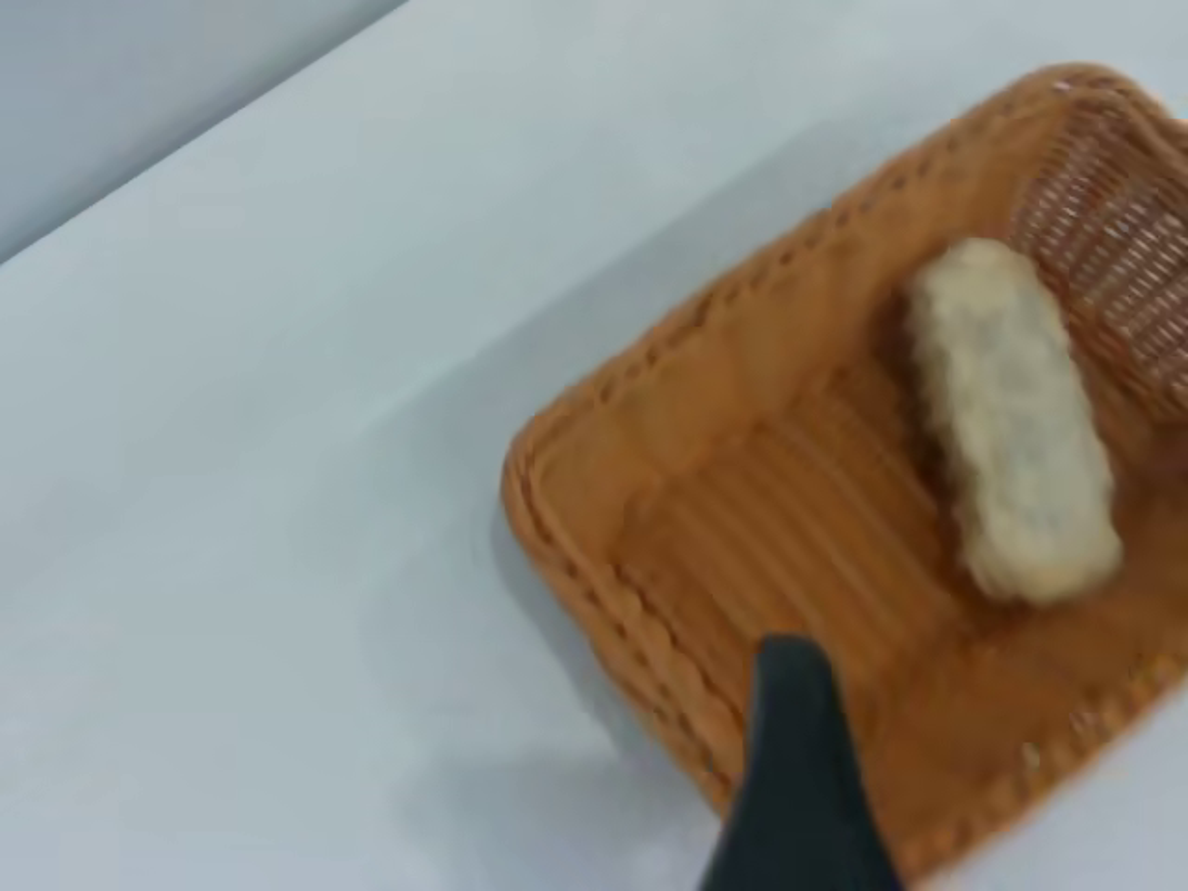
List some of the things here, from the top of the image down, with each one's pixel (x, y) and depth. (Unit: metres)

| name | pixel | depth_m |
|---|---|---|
| beige fuzzy roll | [1010, 411] | 0.450 |
| brown wicker basket | [756, 464] | 0.482 |

